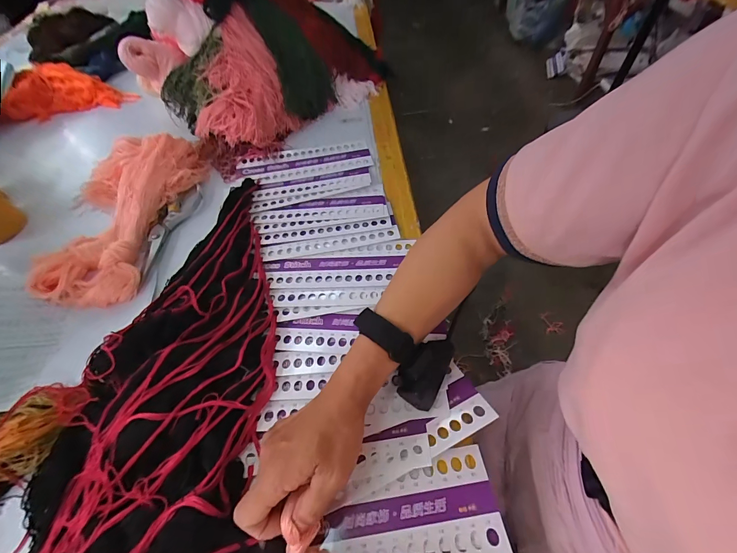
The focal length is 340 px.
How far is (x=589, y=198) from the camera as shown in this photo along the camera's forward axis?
22.7cm

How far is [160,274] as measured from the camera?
1.586ft

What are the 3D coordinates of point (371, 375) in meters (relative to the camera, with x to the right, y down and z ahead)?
(0.003, 0.089, 0.305)

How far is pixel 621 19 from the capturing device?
1.713 meters

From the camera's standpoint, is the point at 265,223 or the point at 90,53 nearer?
the point at 265,223

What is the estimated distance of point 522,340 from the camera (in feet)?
3.636

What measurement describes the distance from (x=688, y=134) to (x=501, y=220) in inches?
5.03

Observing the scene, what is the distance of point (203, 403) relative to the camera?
0.342m

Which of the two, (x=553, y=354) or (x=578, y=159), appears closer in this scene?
(x=578, y=159)

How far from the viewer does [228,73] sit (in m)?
0.620

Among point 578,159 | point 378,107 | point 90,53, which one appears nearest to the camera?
point 578,159

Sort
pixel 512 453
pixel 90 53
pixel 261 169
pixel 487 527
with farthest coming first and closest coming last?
pixel 90 53
pixel 261 169
pixel 512 453
pixel 487 527

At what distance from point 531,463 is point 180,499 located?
33.4 centimetres

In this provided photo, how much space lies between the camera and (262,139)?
64.2 cm

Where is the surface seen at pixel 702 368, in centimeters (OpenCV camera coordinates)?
(16.2, 4.5, 16.4)

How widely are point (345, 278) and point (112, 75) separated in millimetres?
1016

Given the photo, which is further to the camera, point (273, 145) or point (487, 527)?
point (273, 145)

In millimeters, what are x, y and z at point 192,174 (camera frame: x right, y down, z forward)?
(-309, -178, 597)

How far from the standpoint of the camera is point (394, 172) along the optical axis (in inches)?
23.23

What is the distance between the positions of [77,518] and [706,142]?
0.513 metres

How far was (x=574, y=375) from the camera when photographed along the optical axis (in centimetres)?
23.9

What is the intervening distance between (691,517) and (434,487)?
0.189m

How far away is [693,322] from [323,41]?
0.872 meters
